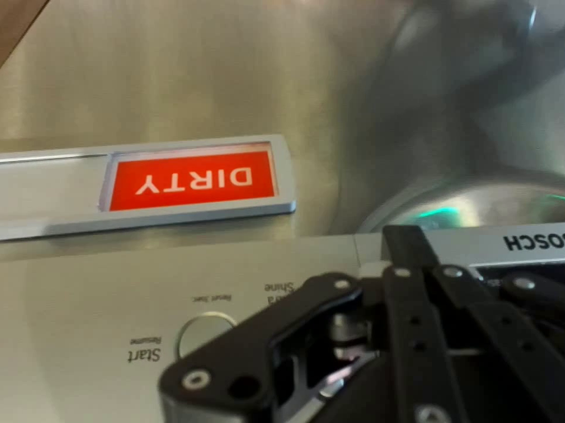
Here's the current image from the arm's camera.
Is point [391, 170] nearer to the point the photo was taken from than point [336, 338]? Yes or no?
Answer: No.
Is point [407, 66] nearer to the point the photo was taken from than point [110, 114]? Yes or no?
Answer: No.
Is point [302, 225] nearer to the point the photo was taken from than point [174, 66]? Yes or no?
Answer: Yes.
